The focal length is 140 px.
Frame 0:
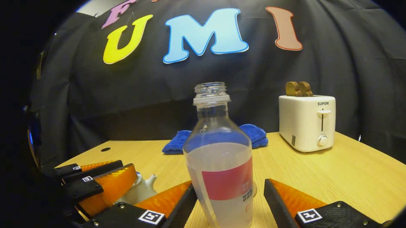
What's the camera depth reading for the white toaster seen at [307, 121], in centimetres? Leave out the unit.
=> 25.9
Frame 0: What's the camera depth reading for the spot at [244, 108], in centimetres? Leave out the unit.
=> 52.2
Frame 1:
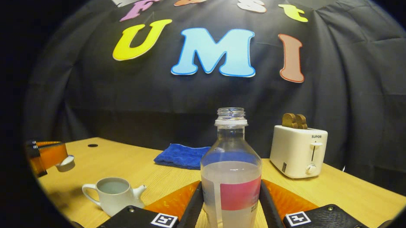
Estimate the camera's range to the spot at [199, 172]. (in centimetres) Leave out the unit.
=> 37.3
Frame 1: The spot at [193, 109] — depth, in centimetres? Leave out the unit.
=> 56.5
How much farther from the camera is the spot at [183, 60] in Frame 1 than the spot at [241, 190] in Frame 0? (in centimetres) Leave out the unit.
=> 47.8
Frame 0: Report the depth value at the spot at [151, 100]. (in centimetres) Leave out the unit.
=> 59.9
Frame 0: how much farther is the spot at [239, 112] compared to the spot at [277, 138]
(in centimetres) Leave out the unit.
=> 10.2
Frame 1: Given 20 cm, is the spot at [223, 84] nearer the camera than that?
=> No.
